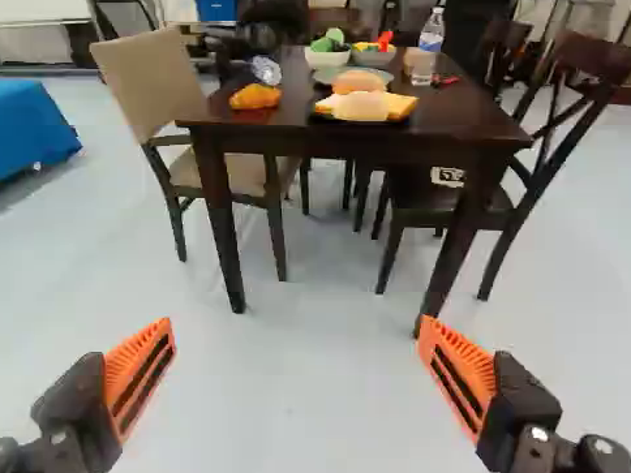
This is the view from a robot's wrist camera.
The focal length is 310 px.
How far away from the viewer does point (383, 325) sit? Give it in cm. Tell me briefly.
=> The picture puts point (383, 325) at a depth of 112.7 centimeters.
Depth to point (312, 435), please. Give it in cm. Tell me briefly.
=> The depth of point (312, 435) is 81.9 centimeters.
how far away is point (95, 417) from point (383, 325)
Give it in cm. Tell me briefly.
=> Point (383, 325) and point (95, 417) sit about 110.7 centimeters from each other.
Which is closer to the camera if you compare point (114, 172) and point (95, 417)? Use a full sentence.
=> Checking point (114, 172) against point (95, 417), the one with less depth is point (95, 417).
